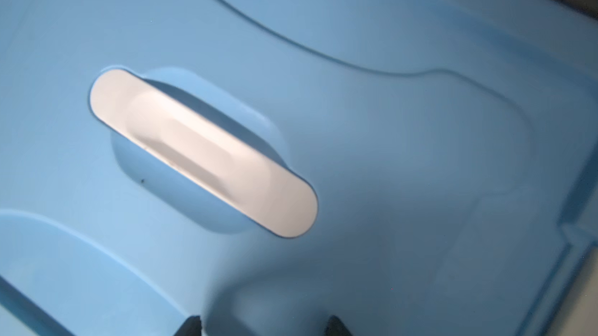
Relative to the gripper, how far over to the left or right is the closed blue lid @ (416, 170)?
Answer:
Maybe 6.3 centimeters right.
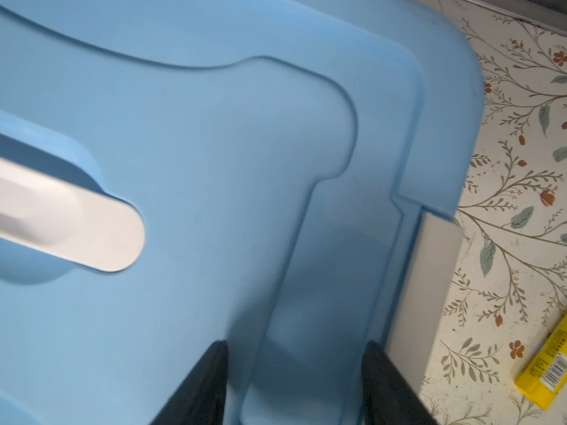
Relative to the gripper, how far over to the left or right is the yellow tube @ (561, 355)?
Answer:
Maybe 24.9 centimeters right.
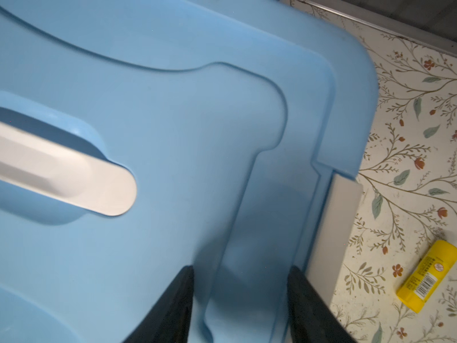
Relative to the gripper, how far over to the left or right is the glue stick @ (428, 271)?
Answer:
Maybe 25.1 centimeters right.
